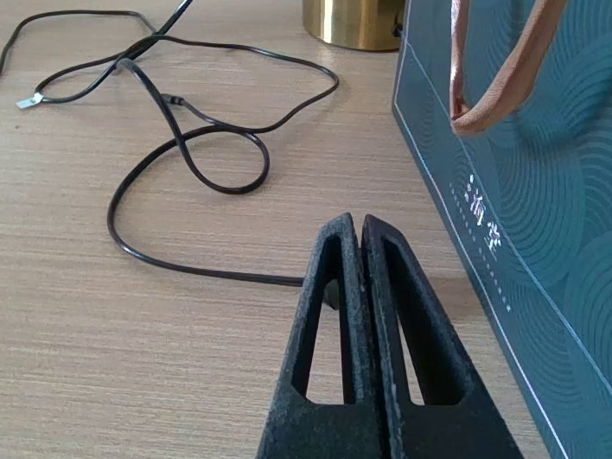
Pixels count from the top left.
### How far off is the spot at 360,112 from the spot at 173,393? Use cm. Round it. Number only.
23

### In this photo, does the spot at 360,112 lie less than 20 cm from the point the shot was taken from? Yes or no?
No

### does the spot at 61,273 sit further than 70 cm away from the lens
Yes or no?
No

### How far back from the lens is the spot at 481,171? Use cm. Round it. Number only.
23

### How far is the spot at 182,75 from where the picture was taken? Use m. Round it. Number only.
0.42

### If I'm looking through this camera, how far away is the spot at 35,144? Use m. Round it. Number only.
0.37

